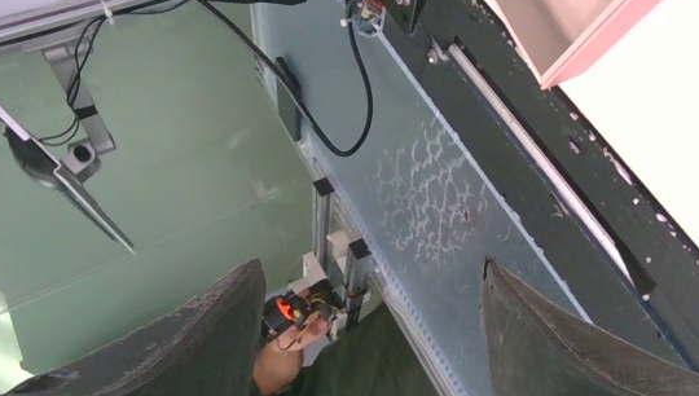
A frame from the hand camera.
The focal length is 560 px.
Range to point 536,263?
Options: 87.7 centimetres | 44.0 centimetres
44.0 centimetres
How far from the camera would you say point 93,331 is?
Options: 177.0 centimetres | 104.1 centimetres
177.0 centimetres
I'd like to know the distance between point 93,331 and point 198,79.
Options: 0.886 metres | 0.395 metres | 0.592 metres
0.886 metres
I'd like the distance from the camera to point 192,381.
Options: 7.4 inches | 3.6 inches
3.6 inches
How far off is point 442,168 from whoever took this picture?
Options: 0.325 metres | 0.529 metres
0.529 metres
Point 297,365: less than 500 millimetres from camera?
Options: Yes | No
No
